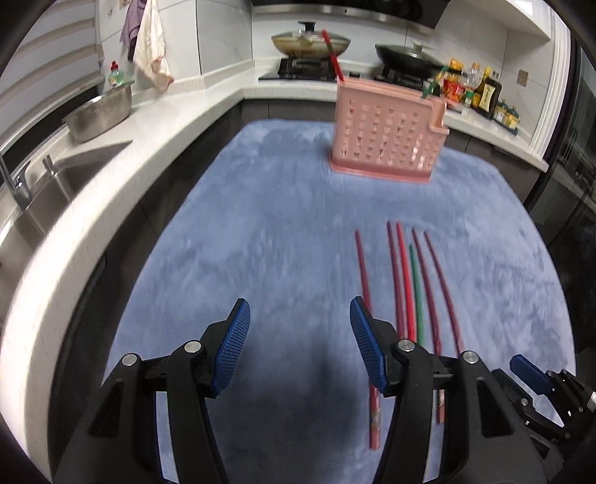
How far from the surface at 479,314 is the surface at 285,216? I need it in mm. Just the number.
275
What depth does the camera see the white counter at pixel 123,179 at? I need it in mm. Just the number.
246
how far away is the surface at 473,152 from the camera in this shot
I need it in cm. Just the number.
62.0
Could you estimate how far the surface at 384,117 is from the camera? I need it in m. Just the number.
0.271
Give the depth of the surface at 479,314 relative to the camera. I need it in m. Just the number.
0.200
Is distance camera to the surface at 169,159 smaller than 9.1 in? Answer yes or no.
no
